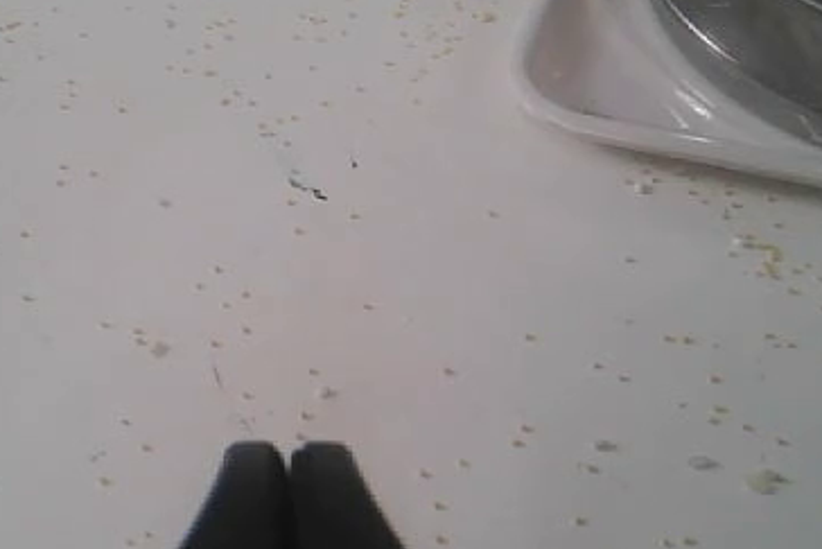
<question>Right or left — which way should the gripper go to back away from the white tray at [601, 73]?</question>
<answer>left</answer>
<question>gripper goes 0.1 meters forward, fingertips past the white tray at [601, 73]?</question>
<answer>no</answer>
